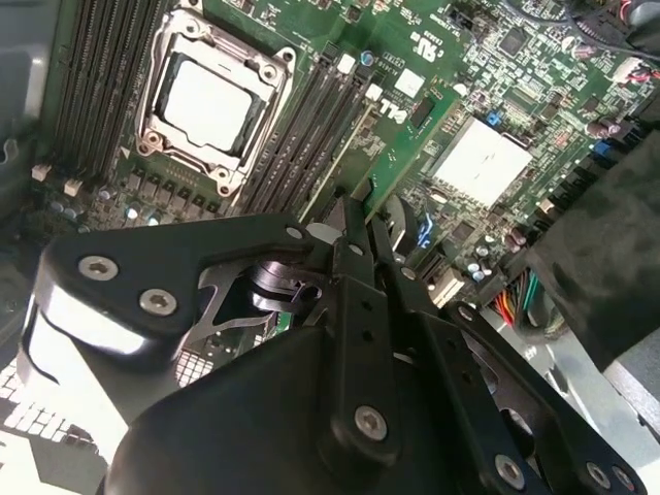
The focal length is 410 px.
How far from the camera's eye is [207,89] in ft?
0.757

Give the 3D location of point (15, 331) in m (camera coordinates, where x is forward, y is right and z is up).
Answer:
(0.245, -0.190, -0.053)

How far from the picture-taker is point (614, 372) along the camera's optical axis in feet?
0.588

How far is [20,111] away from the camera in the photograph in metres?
0.238

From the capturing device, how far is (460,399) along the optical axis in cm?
7.8

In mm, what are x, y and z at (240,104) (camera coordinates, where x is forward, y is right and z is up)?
(235, -50, 80)

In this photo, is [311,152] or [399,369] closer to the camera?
[399,369]

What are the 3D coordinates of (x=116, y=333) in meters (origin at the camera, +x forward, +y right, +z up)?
(0.069, -0.036, -0.015)

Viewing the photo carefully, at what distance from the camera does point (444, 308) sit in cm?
12.4

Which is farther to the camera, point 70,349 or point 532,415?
point 532,415

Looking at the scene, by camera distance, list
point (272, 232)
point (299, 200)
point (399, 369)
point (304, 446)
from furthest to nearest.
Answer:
1. point (299, 200)
2. point (272, 232)
3. point (399, 369)
4. point (304, 446)

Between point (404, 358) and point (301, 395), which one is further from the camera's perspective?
point (404, 358)

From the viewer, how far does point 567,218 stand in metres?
0.238

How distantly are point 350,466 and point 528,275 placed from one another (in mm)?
240

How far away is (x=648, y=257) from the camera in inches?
7.25

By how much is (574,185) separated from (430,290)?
0.378ft

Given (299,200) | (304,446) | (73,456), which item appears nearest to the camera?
(304,446)

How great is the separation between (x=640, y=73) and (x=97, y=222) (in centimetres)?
35.1

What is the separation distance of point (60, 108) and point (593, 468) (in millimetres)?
298

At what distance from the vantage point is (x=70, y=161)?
0.262m

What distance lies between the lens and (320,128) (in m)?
0.245

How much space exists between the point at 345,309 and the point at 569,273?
18.1 centimetres

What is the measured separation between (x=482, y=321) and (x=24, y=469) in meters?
0.224
